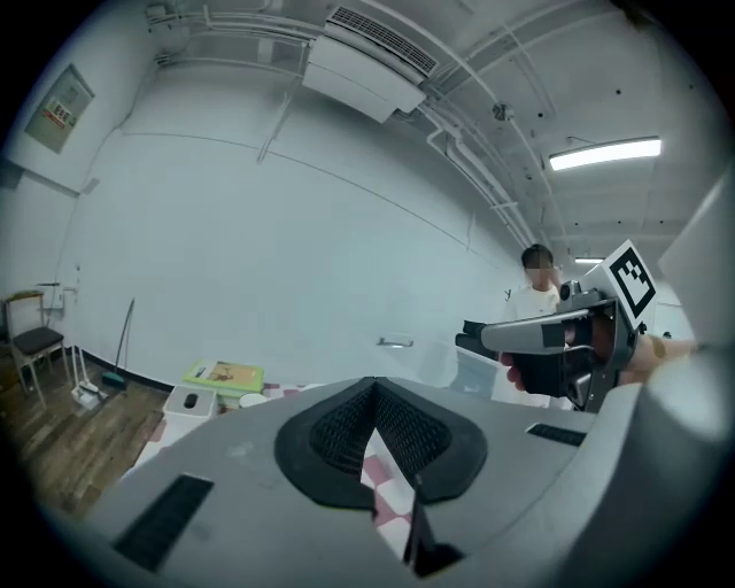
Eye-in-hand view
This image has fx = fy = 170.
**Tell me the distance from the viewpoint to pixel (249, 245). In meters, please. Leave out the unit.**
1.09

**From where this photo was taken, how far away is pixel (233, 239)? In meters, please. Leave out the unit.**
1.03

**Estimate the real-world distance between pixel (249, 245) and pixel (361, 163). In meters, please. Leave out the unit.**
1.23

